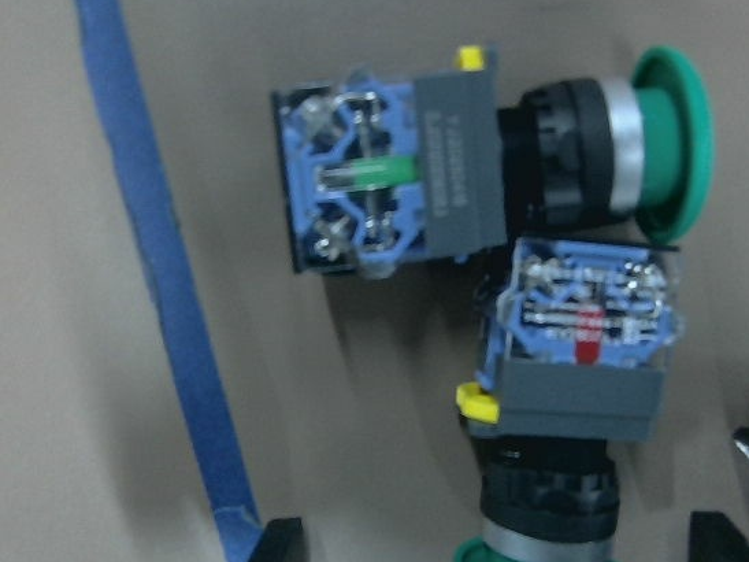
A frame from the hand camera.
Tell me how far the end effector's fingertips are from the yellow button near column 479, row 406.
It's 2 in.

